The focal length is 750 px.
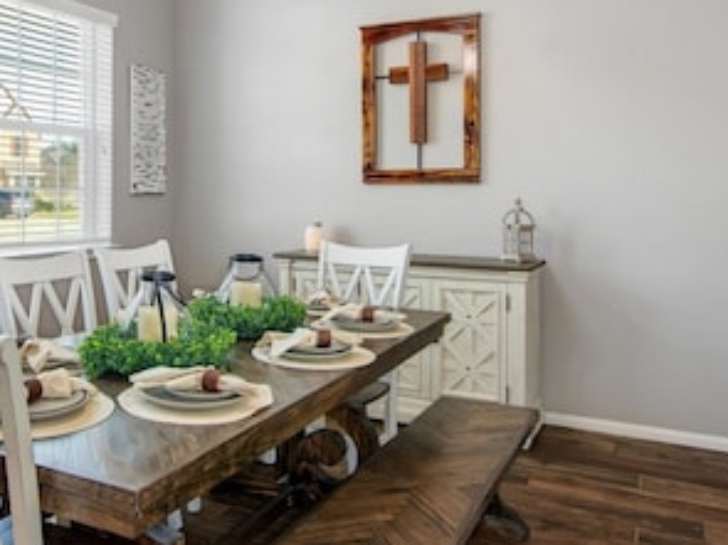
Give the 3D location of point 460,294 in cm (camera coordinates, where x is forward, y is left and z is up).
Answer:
(382, -45, -9)

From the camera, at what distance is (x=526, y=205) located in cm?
408

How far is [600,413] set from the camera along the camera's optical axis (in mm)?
4082

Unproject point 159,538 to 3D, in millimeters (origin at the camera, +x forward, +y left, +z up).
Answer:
(1699, 466, -594)

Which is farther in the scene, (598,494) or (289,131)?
(289,131)

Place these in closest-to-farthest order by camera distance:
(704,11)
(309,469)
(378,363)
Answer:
(378,363)
(309,469)
(704,11)

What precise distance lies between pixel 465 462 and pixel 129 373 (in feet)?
3.48

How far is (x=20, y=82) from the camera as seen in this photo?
145 inches

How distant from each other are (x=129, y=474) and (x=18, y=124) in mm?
2985

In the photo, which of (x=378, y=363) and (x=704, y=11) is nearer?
(x=378, y=363)

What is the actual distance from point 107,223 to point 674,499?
318cm

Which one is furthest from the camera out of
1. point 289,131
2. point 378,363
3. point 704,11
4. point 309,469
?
point 289,131

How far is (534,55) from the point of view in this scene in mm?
3994

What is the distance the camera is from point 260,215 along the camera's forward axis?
15.4ft

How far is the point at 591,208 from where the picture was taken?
398 cm

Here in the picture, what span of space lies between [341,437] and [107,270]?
3.65 ft

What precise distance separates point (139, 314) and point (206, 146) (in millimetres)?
2900

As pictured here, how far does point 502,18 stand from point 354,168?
1.15m

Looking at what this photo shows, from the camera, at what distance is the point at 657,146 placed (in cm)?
383

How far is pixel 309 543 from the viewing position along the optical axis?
71.8 inches

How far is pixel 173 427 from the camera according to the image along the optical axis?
5.15ft

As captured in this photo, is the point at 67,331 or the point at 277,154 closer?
the point at 67,331

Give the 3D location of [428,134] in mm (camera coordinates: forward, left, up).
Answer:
(4216, -340, 778)
